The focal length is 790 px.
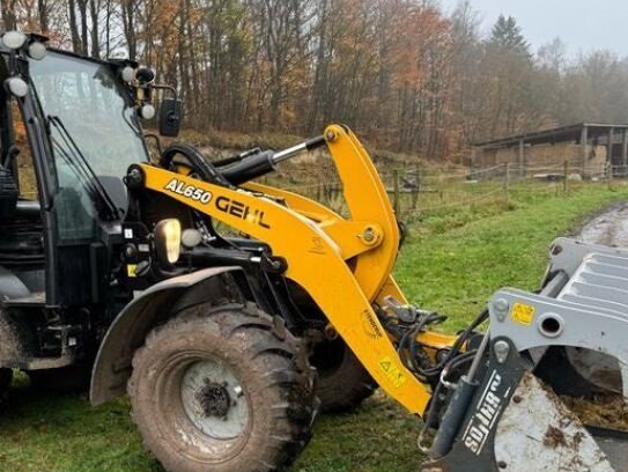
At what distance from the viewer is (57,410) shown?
5490 mm

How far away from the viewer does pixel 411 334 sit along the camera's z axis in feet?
14.1

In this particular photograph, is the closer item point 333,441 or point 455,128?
point 333,441

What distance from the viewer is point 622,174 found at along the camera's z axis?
49.9 metres

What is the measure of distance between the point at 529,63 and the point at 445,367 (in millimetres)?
68498

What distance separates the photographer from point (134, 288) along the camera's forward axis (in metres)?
4.81

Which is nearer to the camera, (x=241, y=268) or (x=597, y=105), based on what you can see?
(x=241, y=268)

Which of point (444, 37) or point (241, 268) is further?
point (444, 37)

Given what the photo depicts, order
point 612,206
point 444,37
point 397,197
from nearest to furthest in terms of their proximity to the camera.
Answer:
point 397,197
point 612,206
point 444,37

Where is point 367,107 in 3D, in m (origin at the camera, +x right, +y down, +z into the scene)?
(3.01, -7.48, 47.67)

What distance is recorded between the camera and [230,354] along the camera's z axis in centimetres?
390

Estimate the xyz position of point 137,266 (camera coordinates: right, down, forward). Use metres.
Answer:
(-1.09, 0.19, 4.78)

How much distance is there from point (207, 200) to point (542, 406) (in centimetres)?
216

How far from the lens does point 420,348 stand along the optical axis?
14.6 ft

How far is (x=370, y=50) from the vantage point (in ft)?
148

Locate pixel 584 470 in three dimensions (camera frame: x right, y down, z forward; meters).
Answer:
(1.10, 0.96, 3.29)

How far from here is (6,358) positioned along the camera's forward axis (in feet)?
15.3

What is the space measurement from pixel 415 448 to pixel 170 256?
74.3 inches

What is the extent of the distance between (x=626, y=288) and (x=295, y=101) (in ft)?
124

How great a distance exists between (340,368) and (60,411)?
2039 mm

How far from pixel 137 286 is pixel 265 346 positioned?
1.28m

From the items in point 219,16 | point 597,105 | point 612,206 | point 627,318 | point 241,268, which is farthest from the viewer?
point 597,105

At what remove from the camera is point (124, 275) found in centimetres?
480
